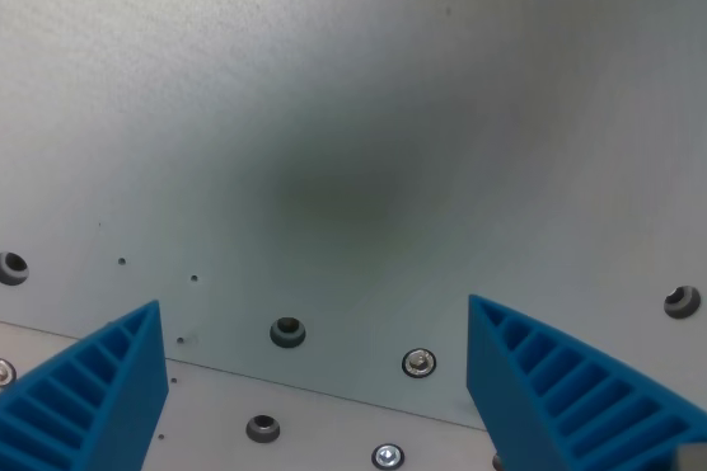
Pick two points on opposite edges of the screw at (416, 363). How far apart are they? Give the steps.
Real size ~ 1.7 cm
Opposite edges: (402, 363), (435, 363)
Size in the image = 435 - 402 = 33 px
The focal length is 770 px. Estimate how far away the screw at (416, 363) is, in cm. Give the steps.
Distance from the camera = focal length * real size / size in the image = 770 * 1.7 / 33 = 39.7 cm
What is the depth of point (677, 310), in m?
0.389
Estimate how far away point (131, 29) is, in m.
0.333
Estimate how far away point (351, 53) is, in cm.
33.7
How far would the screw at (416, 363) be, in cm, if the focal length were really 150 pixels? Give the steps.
Distance from the camera = focal length * real size / size in the image = 150 * 1.7 / 33 = 7.7 cm
